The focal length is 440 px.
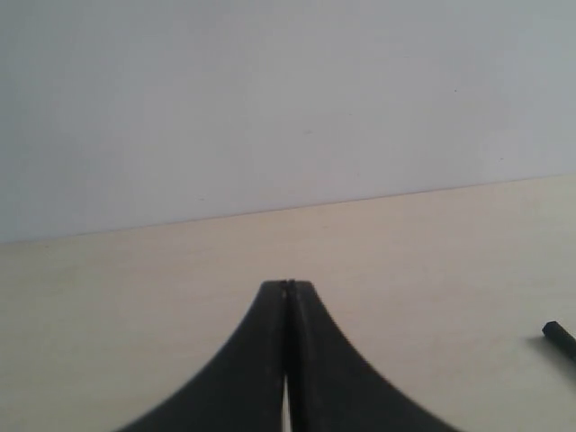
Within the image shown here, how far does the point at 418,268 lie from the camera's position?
518 millimetres

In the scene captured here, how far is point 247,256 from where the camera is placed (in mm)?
578

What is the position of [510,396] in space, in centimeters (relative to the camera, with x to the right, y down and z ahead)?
(17.3, 15.5, 34.6)

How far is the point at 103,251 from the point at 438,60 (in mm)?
540

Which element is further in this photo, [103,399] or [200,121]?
[200,121]

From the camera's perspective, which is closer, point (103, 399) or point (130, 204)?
point (103, 399)

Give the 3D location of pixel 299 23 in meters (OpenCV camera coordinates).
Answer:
(0.017, -0.223, 0.578)

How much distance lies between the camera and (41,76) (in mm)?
577

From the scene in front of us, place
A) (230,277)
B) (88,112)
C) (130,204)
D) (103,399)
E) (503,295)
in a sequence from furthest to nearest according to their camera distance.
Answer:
(130,204) > (88,112) > (230,277) > (503,295) > (103,399)

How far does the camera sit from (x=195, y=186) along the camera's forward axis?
667mm

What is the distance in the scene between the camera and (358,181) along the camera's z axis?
690 mm

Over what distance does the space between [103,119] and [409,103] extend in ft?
1.408

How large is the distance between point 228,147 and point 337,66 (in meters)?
0.192

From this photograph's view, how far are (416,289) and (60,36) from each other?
52.3 cm

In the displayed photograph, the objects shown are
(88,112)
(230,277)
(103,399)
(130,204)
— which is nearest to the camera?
(103,399)

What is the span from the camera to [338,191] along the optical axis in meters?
0.695

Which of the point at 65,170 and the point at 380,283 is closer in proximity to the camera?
the point at 380,283

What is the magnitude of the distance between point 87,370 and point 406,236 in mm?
400

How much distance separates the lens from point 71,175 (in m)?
0.641

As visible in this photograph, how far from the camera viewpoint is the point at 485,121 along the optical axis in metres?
0.665

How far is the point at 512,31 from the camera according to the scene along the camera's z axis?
610 millimetres

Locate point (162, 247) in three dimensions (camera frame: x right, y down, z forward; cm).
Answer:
(-17.5, 7.2, 62.6)

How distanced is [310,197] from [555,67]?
396 millimetres
